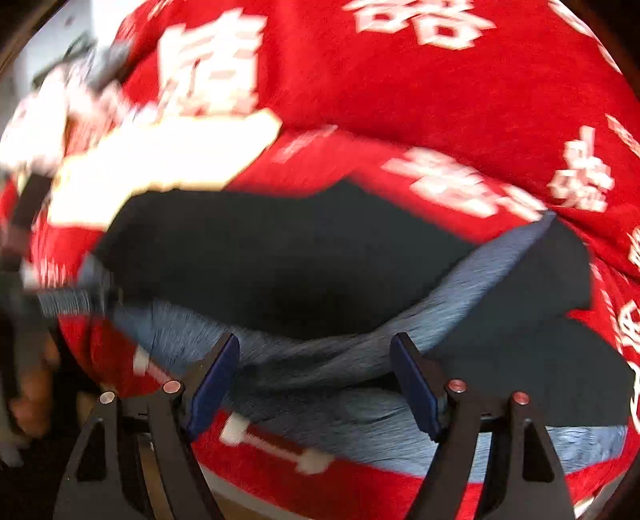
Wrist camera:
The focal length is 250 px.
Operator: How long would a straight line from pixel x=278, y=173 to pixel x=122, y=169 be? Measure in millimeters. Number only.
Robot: 334
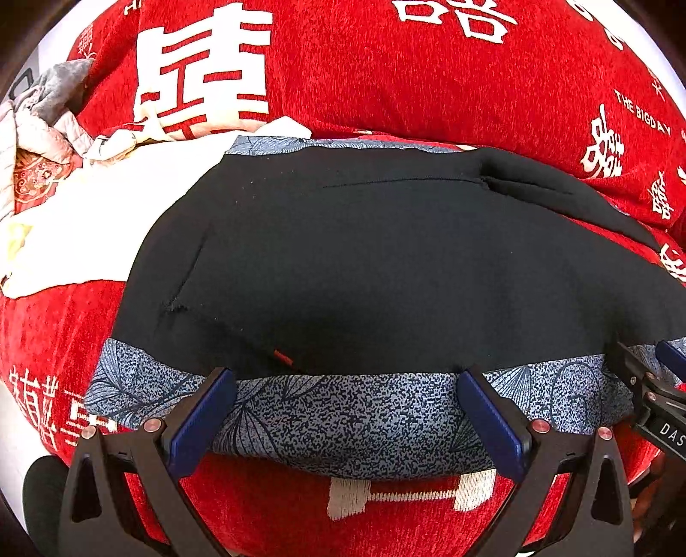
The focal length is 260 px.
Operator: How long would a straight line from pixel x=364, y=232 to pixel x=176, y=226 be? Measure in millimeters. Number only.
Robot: 130
